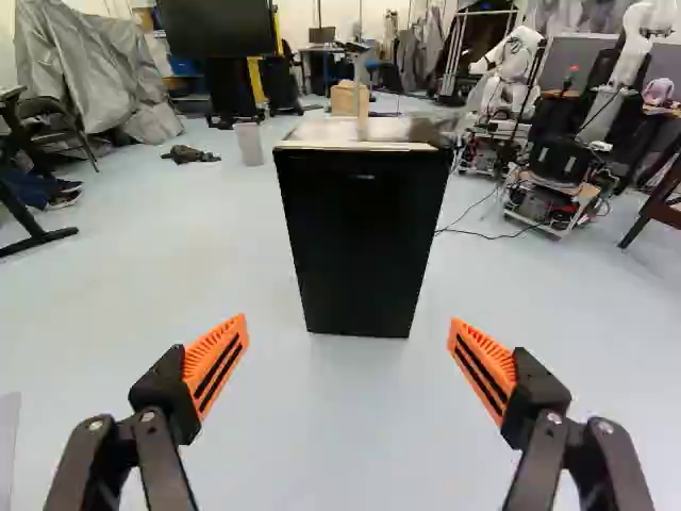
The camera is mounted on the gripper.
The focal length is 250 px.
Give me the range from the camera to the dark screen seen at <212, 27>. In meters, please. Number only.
3.211
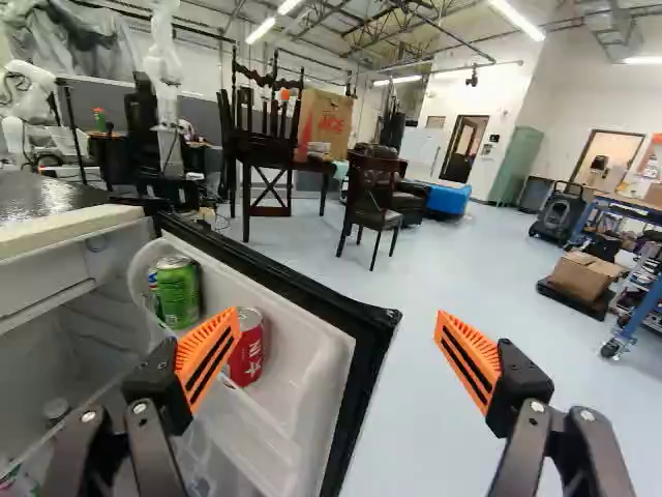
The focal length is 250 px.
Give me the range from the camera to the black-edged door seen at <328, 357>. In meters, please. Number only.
0.261
